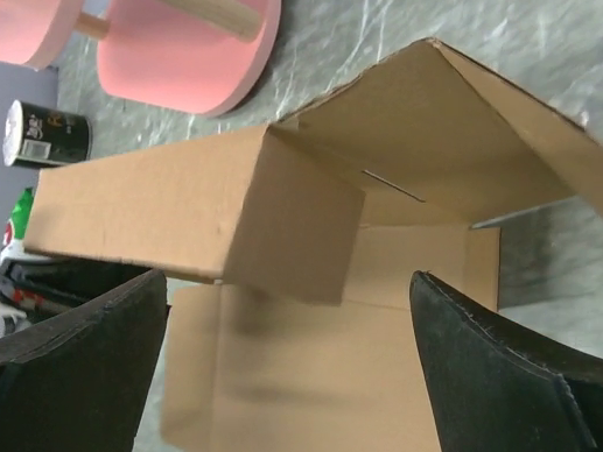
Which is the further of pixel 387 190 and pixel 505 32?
pixel 505 32

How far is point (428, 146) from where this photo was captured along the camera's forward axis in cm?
18.3

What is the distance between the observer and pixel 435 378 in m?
0.125

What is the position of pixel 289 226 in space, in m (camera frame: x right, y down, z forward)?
(-0.005, 0.000, 0.198)

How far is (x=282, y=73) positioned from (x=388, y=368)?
28.4 centimetres

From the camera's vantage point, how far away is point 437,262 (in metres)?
0.313

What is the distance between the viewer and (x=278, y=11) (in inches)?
16.81

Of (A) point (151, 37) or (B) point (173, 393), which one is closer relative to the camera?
(B) point (173, 393)

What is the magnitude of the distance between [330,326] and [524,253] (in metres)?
0.161

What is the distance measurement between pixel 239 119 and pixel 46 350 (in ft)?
1.374

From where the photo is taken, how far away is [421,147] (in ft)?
0.606

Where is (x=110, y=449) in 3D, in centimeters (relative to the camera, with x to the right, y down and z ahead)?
(-4.5, 5.3, 10.8)

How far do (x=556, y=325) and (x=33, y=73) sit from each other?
99.2cm

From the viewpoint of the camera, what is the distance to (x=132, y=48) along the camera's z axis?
60.4 cm

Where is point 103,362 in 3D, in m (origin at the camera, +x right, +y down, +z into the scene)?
(-0.045, 0.031, 0.104)

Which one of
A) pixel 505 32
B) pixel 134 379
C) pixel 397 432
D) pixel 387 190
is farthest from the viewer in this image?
pixel 397 432

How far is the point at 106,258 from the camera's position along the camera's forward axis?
0.249 metres

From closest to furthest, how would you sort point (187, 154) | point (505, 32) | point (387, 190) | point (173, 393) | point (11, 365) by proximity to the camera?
point (11, 365) < point (187, 154) < point (387, 190) < point (505, 32) < point (173, 393)

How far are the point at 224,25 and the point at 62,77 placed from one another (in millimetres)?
621

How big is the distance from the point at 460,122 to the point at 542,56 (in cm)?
16.5

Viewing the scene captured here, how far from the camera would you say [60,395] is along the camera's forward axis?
0.283 ft

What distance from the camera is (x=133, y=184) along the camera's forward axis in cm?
24.5
